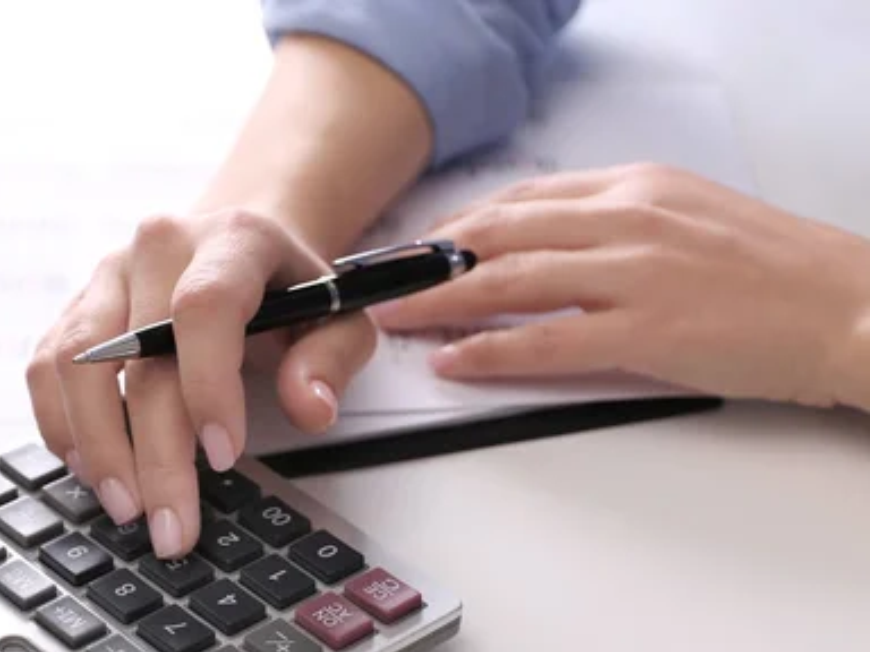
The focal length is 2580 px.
- Where along the depth axis is the pen at (318, 295), counting from the camera in millimeters? Digits only.
= 667
- what depth is the calculator at (39, 650) at
[millimeters] Digits only.
= 585
